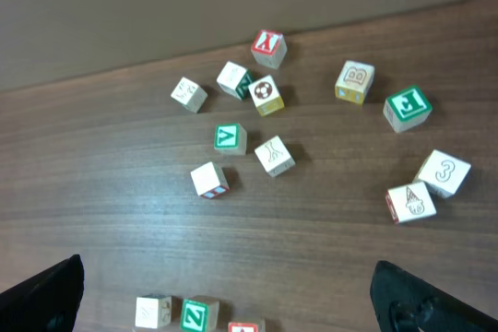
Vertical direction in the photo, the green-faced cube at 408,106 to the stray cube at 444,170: down.
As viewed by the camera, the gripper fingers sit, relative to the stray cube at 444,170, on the left.
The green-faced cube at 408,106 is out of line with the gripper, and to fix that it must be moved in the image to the left.
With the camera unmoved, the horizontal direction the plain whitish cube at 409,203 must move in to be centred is left.
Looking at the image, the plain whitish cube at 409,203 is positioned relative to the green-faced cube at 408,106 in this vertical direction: down.
